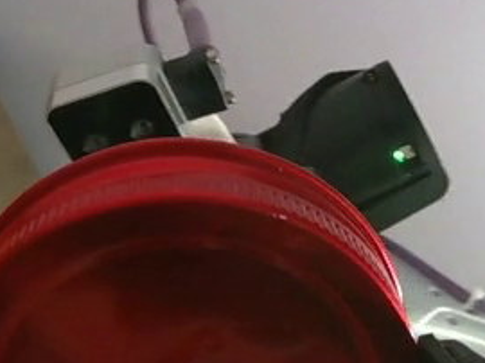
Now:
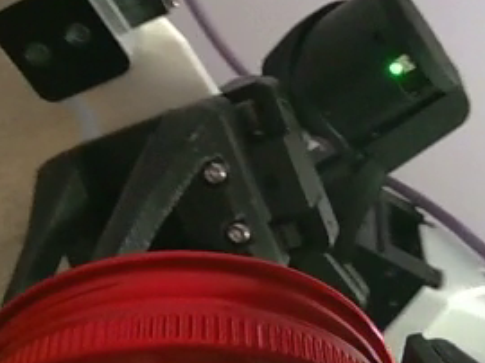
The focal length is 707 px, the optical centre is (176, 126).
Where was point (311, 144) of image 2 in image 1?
hidden
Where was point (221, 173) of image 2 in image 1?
hidden
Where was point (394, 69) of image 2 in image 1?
moved
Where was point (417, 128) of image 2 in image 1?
moved
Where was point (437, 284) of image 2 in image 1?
out of view
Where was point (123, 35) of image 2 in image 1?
moved
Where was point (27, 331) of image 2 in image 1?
on the gripper
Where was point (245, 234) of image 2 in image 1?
out of view
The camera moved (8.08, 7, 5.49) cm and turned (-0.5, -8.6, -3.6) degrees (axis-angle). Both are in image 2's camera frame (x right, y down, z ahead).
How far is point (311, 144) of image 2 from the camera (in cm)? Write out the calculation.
Same point in image 1: hidden, so can't triangulate
Depth by eye ≈ 30.5 cm
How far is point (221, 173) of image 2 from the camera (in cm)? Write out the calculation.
Same point in image 1: hidden, so can't triangulate
Depth by eye ≈ 22.5 cm
